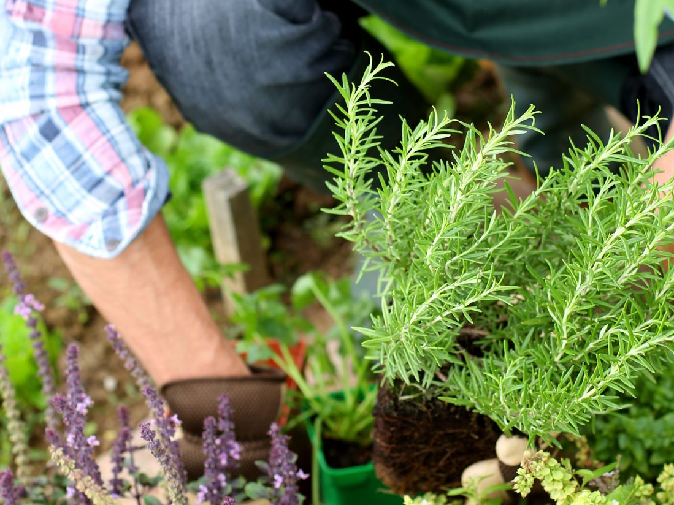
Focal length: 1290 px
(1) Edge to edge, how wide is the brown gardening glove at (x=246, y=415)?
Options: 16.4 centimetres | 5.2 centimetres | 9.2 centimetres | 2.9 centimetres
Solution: 9.2 centimetres
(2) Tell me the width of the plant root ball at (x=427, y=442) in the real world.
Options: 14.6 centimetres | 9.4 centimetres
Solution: 9.4 centimetres
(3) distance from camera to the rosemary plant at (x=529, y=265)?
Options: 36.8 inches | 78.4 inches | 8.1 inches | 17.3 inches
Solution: 36.8 inches
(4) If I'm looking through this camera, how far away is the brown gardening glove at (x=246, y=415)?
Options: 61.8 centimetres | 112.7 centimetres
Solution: 112.7 centimetres
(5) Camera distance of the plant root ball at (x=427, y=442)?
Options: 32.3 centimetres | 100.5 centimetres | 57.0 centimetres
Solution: 100.5 centimetres
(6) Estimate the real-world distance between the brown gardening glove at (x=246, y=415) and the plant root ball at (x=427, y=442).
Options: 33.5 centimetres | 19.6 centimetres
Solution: 19.6 centimetres
